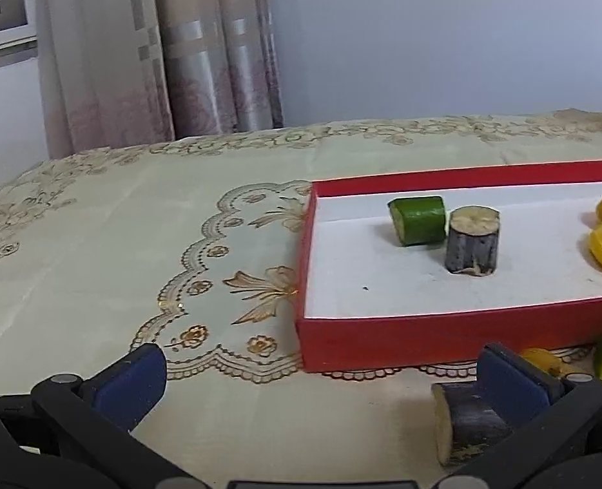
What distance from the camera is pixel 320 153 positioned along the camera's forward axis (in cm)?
55.4

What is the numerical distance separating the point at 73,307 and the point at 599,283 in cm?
35.9

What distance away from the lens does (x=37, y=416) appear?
0.278ft

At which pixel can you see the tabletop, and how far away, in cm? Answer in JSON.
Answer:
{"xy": [37, 267], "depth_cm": 38.0}

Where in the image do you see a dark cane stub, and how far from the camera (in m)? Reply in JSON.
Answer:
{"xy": [463, 426], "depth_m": 0.164}

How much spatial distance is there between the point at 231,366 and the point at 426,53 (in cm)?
115.7

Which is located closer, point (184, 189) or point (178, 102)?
point (184, 189)

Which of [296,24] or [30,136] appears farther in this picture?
[296,24]

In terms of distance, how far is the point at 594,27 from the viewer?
0.98 m

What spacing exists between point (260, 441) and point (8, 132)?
94.2cm

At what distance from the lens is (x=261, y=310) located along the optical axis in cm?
29.4

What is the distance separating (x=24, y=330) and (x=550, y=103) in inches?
49.71

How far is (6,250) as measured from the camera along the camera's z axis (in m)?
0.42

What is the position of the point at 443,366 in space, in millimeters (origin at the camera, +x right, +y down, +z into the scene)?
(72, 63, 233)

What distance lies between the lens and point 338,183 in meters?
0.38

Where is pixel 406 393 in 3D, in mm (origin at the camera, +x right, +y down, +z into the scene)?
(50, 71, 220)

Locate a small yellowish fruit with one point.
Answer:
[539,358]

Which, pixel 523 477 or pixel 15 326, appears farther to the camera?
pixel 15 326

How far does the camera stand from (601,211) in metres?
0.32

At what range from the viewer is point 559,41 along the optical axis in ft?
3.41
